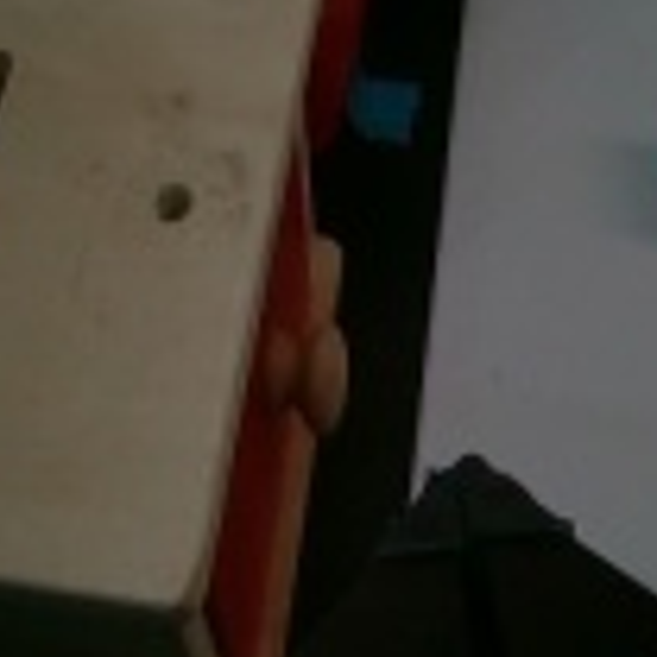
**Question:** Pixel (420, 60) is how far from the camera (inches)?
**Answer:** 15.5 in

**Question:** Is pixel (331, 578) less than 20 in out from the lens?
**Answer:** yes

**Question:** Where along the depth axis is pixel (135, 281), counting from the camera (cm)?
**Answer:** 22.3 cm

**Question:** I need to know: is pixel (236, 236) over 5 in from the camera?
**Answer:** yes

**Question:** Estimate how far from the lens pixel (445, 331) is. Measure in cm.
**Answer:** 33.3 cm

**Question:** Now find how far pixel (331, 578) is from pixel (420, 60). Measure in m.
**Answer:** 0.170 m

